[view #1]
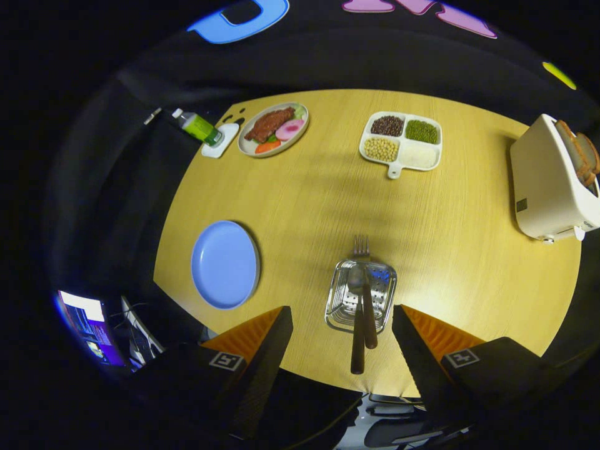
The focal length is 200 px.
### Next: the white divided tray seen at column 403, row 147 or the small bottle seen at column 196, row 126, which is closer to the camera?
the white divided tray

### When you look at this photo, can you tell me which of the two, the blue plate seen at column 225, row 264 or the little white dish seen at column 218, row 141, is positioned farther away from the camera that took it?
the little white dish

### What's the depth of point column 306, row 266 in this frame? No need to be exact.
around 36 cm

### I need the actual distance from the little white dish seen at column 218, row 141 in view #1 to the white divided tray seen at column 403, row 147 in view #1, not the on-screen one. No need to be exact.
around 54 cm

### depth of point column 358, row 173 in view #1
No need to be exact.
around 36 cm

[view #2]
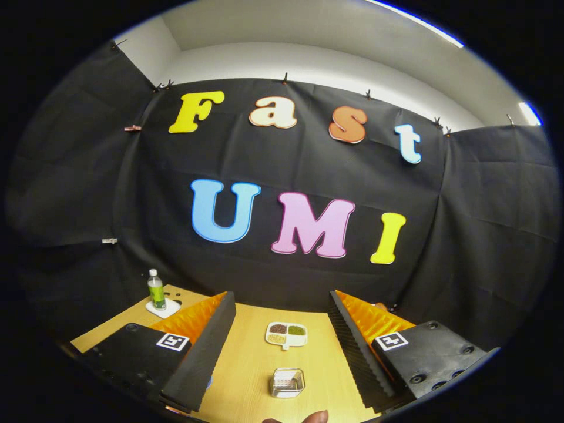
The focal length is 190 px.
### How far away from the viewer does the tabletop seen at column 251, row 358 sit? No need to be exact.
around 44 cm

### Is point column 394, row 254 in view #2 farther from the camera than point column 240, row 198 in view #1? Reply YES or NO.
YES

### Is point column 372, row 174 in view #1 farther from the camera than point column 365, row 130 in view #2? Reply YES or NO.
NO

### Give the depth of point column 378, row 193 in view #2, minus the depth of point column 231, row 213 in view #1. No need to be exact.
38 cm

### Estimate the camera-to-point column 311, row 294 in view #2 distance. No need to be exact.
around 86 cm

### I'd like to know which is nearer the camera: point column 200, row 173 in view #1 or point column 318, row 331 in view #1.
point column 318, row 331 in view #1

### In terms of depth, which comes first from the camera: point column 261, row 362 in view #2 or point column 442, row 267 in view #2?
point column 261, row 362 in view #2

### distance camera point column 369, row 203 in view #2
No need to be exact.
around 85 cm

